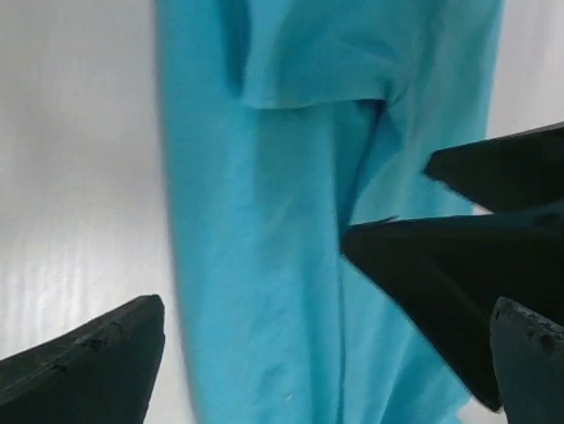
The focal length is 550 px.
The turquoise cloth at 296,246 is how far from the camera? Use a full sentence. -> The depth at the turquoise cloth at 296,246 is 27.0 cm.
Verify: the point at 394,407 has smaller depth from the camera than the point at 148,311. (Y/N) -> N
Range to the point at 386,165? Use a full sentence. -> The range from the camera to the point at 386,165 is 28.9 cm.
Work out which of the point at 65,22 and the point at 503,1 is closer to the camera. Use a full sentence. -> Of the point at 65,22 and the point at 503,1, the camera is closer to the point at 65,22.
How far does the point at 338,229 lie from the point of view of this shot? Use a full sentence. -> The point at 338,229 lies at roughly 28.2 cm from the camera.
